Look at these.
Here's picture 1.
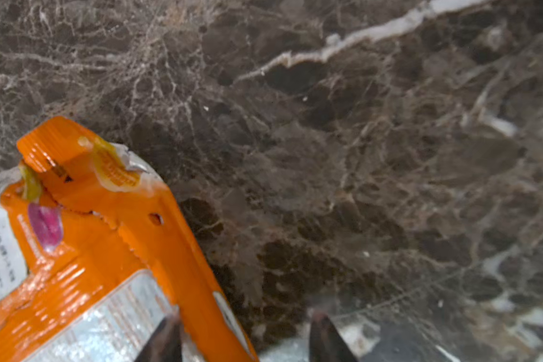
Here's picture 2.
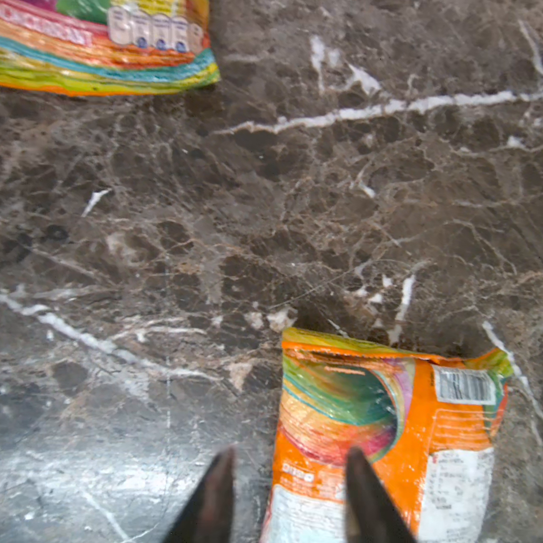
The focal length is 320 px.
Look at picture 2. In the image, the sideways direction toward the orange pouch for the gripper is right.
